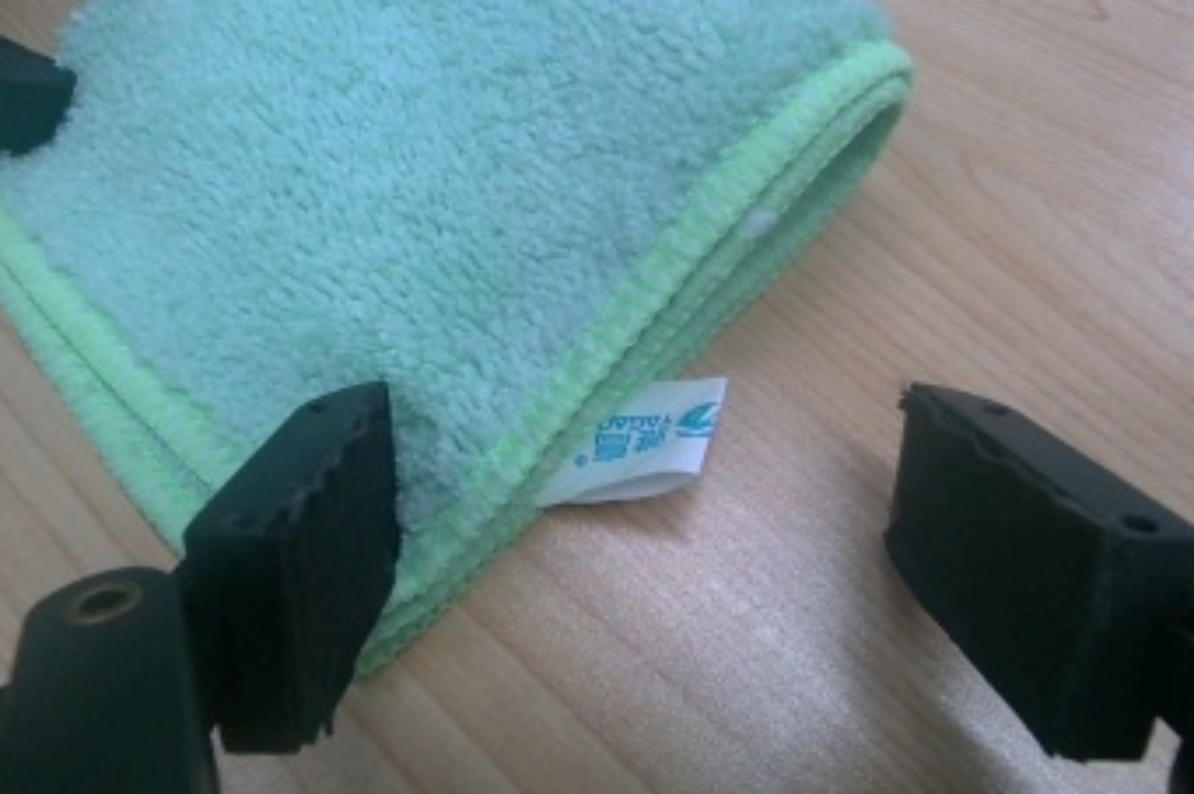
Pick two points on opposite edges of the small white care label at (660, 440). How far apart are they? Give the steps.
True size ≈ 2.5 cm
Opposite edges: (580, 503), (724, 391)
Size in the image = √((724 - 580)² + (503 - 391)²) = 182 px
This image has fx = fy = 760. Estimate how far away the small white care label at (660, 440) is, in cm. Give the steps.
Distance from the camera = focal length × true size / size in the image = 760 × 2.5 / 182 = 10.4 cm
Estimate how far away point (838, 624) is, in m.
0.100
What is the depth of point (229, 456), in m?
0.096
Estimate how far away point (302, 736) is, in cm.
6.6
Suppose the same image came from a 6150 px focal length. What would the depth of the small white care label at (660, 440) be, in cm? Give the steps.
Distance from the camera = focal length × true size / size in the image = 6150 × 2.5 / 182 = 84.5 cm
